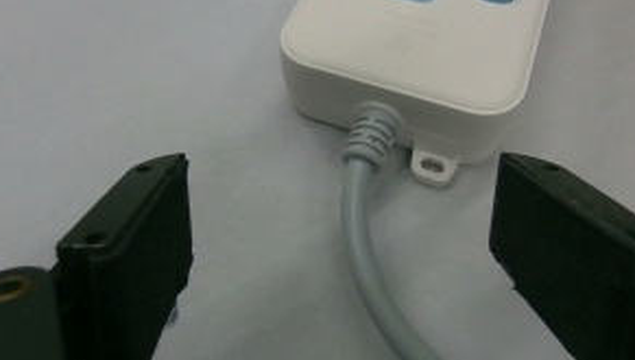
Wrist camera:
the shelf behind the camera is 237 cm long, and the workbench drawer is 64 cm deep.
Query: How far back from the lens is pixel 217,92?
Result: Somewhere near 6.5 inches.
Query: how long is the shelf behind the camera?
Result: the shelf is 237 cm long.
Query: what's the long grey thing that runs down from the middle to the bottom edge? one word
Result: cable
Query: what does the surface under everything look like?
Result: it's a plain, pale greyish-white surface.
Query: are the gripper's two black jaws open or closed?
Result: they're open, with a wide gap between them.
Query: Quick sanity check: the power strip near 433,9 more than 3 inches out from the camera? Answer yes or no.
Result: yes
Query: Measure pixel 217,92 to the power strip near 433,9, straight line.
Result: Approximately 3.0 inches.
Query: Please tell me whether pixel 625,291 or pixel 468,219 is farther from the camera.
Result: Pixel 468,219 lies farther out.
